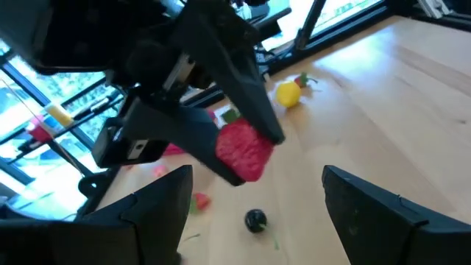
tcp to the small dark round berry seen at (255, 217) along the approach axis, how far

Still 11.5 centimeters.

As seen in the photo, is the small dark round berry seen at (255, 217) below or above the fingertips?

The small dark round berry seen at (255, 217) appears below the fingertips in the photo.

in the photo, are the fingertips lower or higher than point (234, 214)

The fingertips are higher in the photo.

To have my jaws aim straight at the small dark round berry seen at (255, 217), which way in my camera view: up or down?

Should be down.

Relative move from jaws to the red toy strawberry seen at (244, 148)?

0.7 centimeters to the left, 0.9 centimeters up and 1.2 centimeters forward from the fingertips.

